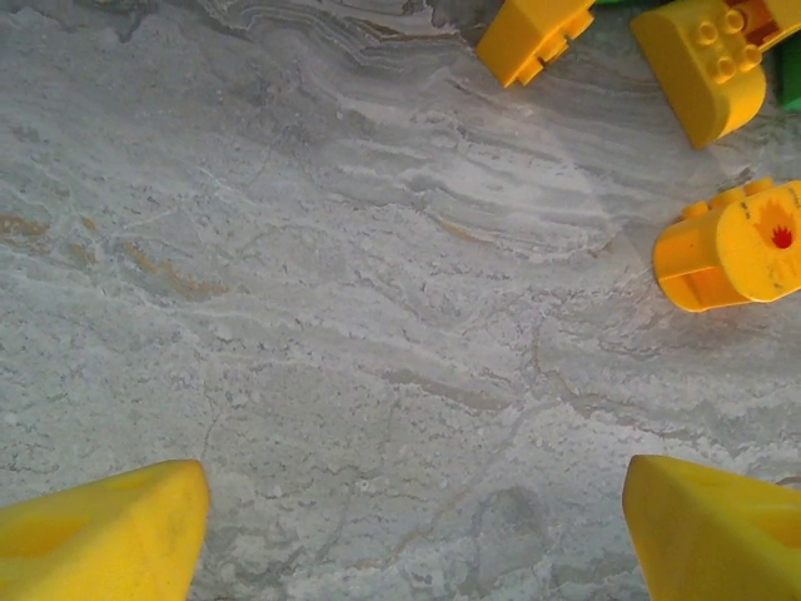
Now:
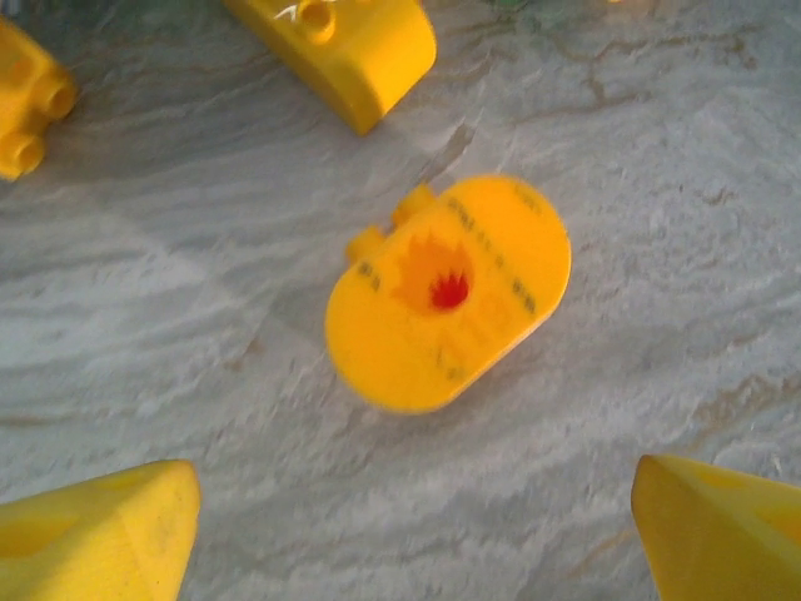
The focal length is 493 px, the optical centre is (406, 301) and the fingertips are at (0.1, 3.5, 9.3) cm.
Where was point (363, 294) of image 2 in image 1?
[740, 218]
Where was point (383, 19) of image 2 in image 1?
[748, 85]
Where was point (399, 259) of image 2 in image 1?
[761, 208]
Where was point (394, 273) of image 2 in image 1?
[757, 214]
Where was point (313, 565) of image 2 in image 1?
[606, 413]
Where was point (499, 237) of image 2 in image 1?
out of view
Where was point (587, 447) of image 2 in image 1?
[785, 403]
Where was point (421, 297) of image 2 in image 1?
[768, 234]
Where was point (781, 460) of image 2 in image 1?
out of view
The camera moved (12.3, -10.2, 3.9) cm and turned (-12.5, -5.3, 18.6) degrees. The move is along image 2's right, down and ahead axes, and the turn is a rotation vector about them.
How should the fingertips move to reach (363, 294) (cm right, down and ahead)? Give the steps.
Same point in image 1: (740, 218)
Lens distortion: small
With the camera's turn undone = (740, 218) rotated by (12.5, 5.3, -18.6) degrees = (775, -40)
Shift in x = 775 − 363 = 412 px
Pixels from centre = 775 − 406 = 369 px
Depth = (focal length × move right − pixels from centre × move ahead) / shift = (493 × 12.3 − 369 × 3.9) / 412 = (6063.9 − 1439.1) / 412 = 4624.8 / 412 = 11.2 cm
Right of the camera = (x − centre x) × depth / focal length = (363 − 406) × 11.2 / 493 = -1.0 cm
Down from the camera = (y − centre y) × depth / focal length = (294 − 301) × 11.2 / 493 = -0.2 cm
From the fingertips = (right, down, depth) − fingertips = (-1.0, -0.2, 11.2) − (0.1, 3.5, 9.3) = (-1.1, -3.7, 1.9) cm
Between the fingers? no
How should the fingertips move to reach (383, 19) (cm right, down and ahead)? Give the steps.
Same point in image 1: (748, 85)
Lens distortion: small
With the camera's turn undone = (748, 85) rotated by (12.5, 5.3, -18.6) degrees = (756, -220)
Shift in x = 756 − 383 = 373 px
Pixels from centre = 756 − 406 = 350 px
Depth = (focal length × move right − pixels from centre × move ahead) / shift = (493 × 12.3 − 350 × 3.9) / 373 = (6063.9 − 1365) / 373 = 4698.9 / 373 = 12.6 cm
Right of the camera = (x − centre x) × depth / focal length = (383 − 406) × 12.6 / 493 = -0.6 cm
Down from the camera = (y − centre y) × depth / focal length = (19 − 301) × 12.6 / 493 = -7.2 cm
From the fingertips = (right, down, depth) − fingertips = (-0.6, -7.2, 12.6) − (0.1, 3.5, 9.3) = (-0.7, -10.7, 3.3) cm
Between the fingers? no
